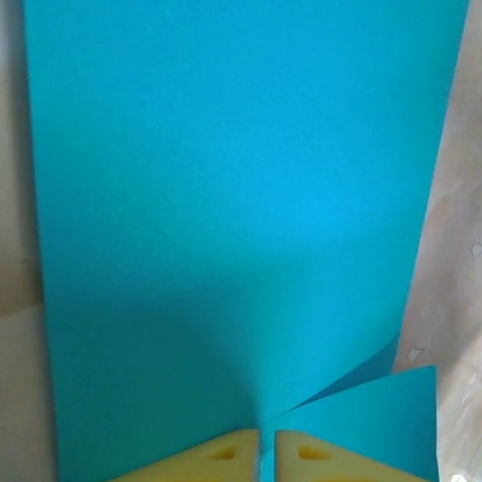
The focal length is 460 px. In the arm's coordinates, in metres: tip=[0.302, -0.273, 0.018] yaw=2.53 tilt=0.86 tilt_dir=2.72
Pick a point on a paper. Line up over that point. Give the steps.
Paper: at (235, 211)
Going straight down, the gripper lands at: (250, 443)
Offset right in the picture ≈ -0.005 m
Offset up in the picture ≈ 0.049 m
Picture right, in the arm's axes = (cos(yaw), sin(yaw)) = (cos(2.53), sin(2.53)) = (-0.819, 0.574)
Picture up, in the arm's axes = (-sin(yaw), cos(yaw)) = (-0.574, -0.819)
Move = offset right × picture right + offset up × picture up = -0.005 × (-0.819, 0.574) + 0.049 × (-0.574, -0.819) = (-0.024, -0.043) m
Target = tip + move = (0.302, -0.273) + (-0.024, -0.043) = (0.278, -0.316) m
Length of the move = √((-0.024)² + (-0.043)²) = 0.049 m
Lined up before the move (within 0.02 m)? 0.049 ≥ 0.02, so no
